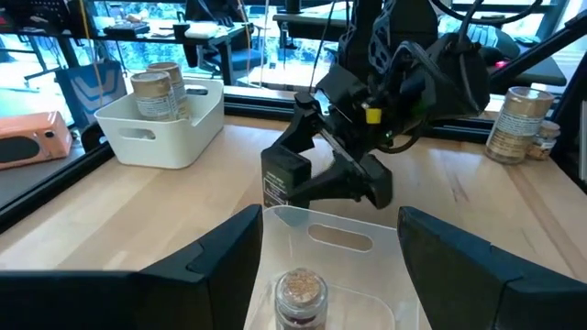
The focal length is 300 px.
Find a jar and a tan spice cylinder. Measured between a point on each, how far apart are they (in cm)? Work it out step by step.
Jar: at (300, 288), depth: about 21.5 cm
Tan spice cylinder: at (528, 102), depth: about 42.3 cm
Difference in the image plane: about 37.9 cm
Depth difference = 42.3 - 21.5 = 20.8 cm
Straight-line distance = sqrt(difference in the image plane^2 + depth difference^2) = sqrt(37.9^2 + 20.8^2) = 43.2 cm
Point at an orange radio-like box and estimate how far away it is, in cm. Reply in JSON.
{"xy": [35, 137], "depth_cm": 198.9}
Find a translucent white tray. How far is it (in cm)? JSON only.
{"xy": [361, 269], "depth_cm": 30.4}
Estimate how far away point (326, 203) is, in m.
0.393
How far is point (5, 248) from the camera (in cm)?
31.9
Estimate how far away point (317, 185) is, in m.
0.306
